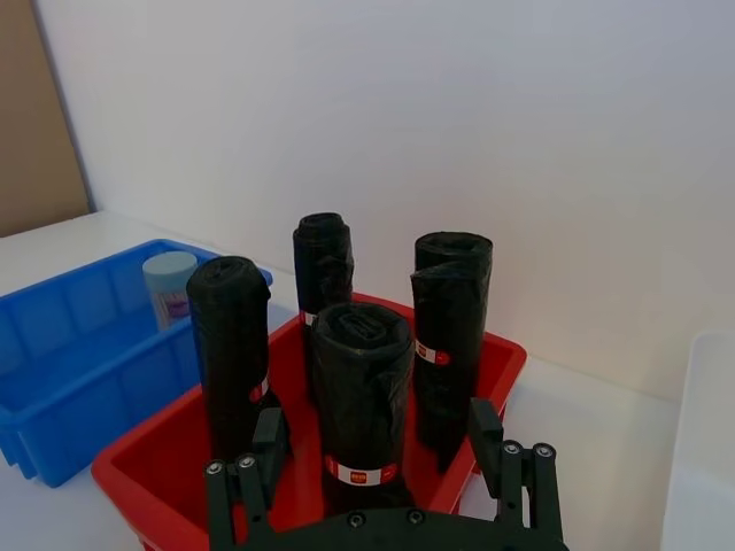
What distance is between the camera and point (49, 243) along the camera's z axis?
0.671 m

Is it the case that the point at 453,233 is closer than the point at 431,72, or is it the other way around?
the point at 453,233

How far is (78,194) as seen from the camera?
0.783 metres

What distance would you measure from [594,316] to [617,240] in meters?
0.073

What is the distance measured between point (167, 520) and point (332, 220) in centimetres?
19.8

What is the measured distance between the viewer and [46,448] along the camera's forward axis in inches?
11.43

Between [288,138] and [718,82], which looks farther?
[288,138]

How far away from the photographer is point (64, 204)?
76.7cm

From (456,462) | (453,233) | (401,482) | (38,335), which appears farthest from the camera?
(38,335)

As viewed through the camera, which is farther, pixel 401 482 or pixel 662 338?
pixel 662 338

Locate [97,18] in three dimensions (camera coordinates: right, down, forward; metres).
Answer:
(-0.361, -0.346, 0.601)

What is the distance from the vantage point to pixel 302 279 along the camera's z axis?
0.320 metres

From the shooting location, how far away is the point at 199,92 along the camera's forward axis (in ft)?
1.825

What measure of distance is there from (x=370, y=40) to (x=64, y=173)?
61.7 cm

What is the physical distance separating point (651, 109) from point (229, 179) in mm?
468

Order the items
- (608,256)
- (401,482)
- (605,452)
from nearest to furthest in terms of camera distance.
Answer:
1. (401,482)
2. (605,452)
3. (608,256)

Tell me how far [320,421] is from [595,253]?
0.281 m

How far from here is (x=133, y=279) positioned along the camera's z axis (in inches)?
19.25

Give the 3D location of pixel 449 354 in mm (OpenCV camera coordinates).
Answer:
(53, 50, 288)

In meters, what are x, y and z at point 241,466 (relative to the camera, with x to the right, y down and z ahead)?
(-0.039, 0.060, 0.141)

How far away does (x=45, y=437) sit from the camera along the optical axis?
28.7 cm

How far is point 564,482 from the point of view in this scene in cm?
31.4

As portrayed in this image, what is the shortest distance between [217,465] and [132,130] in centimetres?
65.8
